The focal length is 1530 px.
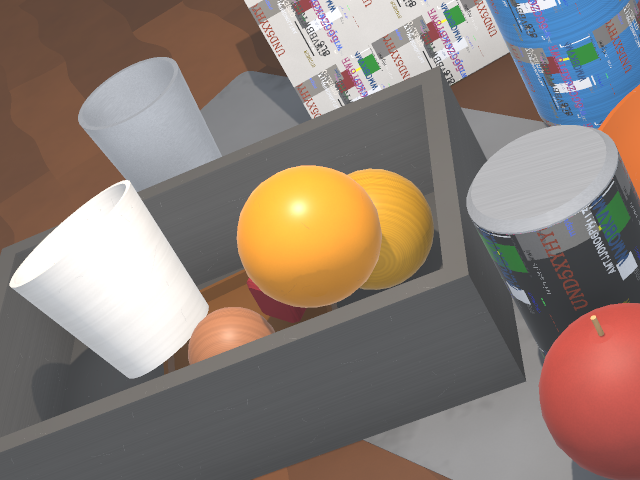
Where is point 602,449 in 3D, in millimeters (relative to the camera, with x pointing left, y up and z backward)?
(-120, -89, -650)

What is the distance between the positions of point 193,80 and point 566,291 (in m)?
0.566

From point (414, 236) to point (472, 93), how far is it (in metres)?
0.192

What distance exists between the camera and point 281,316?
2.883 feet

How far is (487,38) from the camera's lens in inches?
39.66

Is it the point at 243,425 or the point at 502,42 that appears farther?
the point at 502,42

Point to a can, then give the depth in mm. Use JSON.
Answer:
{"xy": [559, 225], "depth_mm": 678}

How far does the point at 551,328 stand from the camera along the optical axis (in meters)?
0.722

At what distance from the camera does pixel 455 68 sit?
1013 mm

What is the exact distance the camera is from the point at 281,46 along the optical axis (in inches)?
38.46

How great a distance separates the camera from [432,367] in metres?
0.763

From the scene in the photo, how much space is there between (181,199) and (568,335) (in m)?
0.329

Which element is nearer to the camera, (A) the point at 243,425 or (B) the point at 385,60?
(A) the point at 243,425

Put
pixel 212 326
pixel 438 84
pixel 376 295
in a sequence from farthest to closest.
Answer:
1. pixel 438 84
2. pixel 212 326
3. pixel 376 295

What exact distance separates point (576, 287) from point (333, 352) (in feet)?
0.425

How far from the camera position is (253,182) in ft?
3.030

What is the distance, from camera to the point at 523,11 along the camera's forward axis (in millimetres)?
856

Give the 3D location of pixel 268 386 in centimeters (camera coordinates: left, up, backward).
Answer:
(2.6, -7.4, -77.0)
